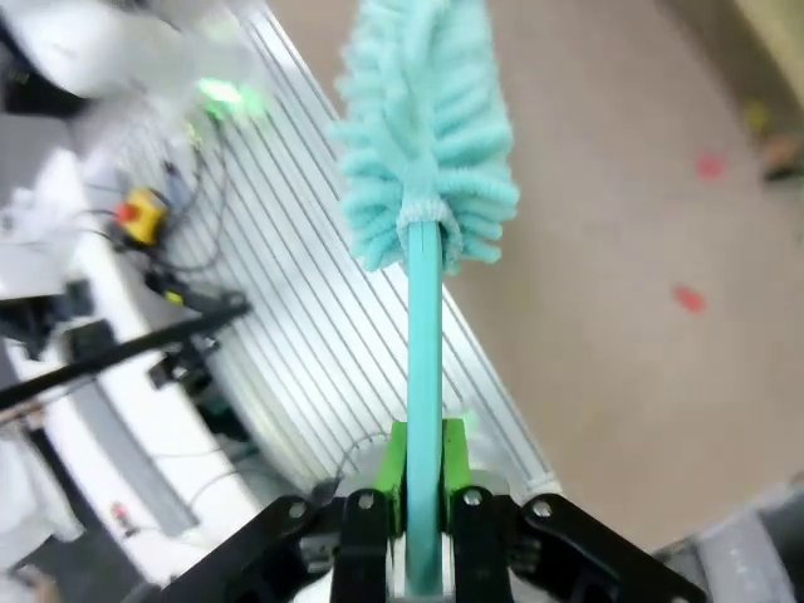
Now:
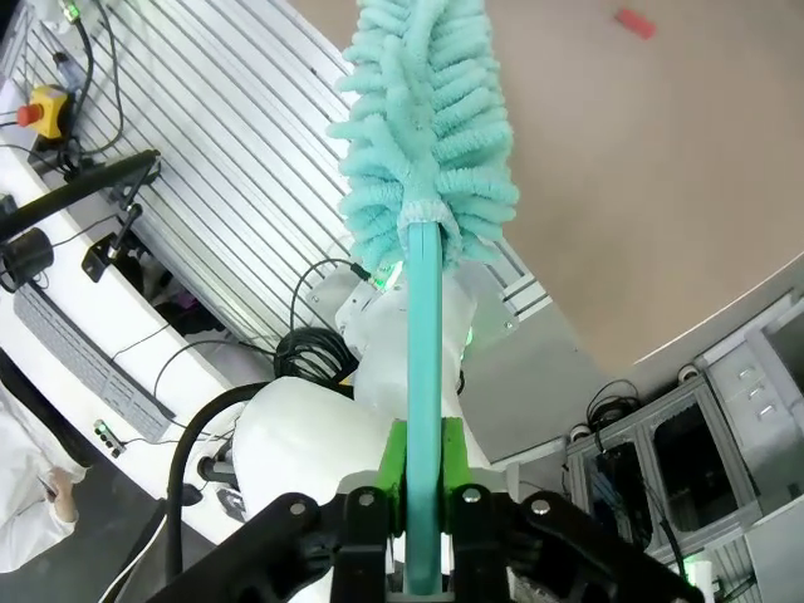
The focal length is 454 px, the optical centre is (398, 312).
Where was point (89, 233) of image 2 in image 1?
[162, 348]
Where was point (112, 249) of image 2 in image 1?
[181, 369]
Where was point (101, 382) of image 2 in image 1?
[134, 472]
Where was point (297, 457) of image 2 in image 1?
out of view
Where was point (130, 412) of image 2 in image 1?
[155, 506]
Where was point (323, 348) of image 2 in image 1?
hidden
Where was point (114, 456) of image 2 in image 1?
[125, 536]
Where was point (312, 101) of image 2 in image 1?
[398, 294]
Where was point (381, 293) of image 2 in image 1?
hidden
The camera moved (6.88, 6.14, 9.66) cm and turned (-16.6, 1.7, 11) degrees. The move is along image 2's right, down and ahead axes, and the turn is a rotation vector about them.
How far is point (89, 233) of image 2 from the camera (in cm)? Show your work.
In image 1: (162, 348)
Lens distortion: too large to triangulate
Depth ~ 62.3 cm
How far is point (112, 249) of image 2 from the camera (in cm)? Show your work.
In image 1: (181, 369)
Lens distortion: too large to triangulate
Depth ~ 61.6 cm
